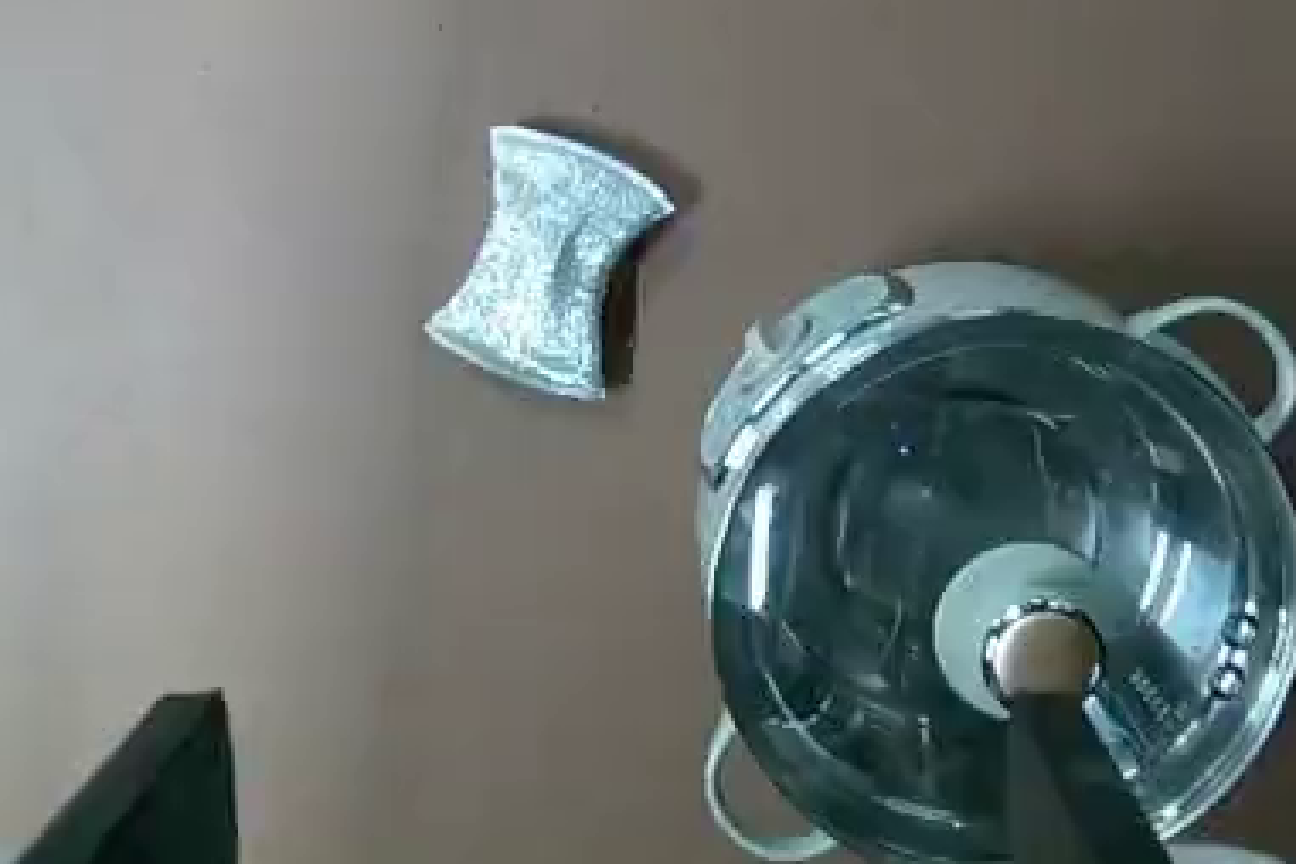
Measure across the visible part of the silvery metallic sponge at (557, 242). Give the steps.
Physical size ≈ 11.8 cm
Edges: (512, 378), (589, 149)
Size in pixels = √((589 − 512)² + (378 − 149)²) = 242 px
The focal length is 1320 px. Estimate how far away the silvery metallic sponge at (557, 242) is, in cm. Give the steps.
Distance from the camera = focal length × physical size / size in pixels = 1320 × 11.8 / 242 = 64.4 cm
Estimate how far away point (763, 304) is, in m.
0.653
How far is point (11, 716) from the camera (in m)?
0.677
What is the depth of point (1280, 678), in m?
0.517
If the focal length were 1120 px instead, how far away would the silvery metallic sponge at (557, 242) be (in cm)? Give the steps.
Distance from the camera = focal length × physical size / size in pixels = 1120 × 11.8 / 242 = 54.6 cm
